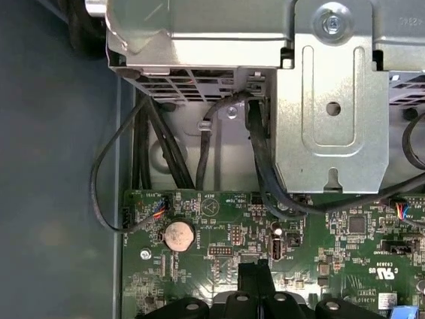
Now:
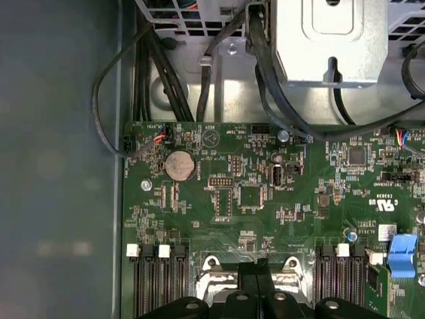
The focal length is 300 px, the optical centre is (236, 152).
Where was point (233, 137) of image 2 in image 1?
[233, 205]
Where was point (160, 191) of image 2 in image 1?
[160, 260]
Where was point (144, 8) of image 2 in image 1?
[143, 88]
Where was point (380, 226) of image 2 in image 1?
[380, 294]
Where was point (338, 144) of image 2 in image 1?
[338, 213]
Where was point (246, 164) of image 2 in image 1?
[245, 233]
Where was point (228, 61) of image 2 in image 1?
[227, 124]
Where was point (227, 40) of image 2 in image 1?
[226, 107]
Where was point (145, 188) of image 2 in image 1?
[144, 257]
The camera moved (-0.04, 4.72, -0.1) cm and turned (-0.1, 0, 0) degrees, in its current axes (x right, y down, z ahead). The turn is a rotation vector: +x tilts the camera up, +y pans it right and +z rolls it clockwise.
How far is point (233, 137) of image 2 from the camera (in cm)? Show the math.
Same point in image 1: (233, 205)
Lens distortion: small
Without the rotation = (233, 205) rotated by (0.1, 0, 0) degrees = (233, 204)
Shift in y = 204 − 137 = 67 px
Pixels from centre = 204 − 152 = 52 px
Depth = (focal length × move down − pixels from centre × move ahead) ÷ shift = (300 × 4.72 − 52 × (-0.1)) ÷ 67 = (1416 − (-5.2)) ÷ 67 = 1421.2 ÷ 67 = 21.2 cm
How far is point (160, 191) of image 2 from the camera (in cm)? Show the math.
Same point in image 1: (160, 260)
Lens distortion: small
Without the rotation = (160, 260) rotated by (0.1, 0, 0) degrees = (160, 259)
Shift in y = 259 − 191 = 68 px
Pixels from centre = 259 − 152 = 107 px
Depth = (focal length × move down − pixels from centre × move ahead) ÷ shift = (300 × 4.72 − 107 × (-0.1)) ÷ 68 = (1416 − (-10.7)) ÷ 68 = 1426.7 ÷ 68 = 21.0 cm
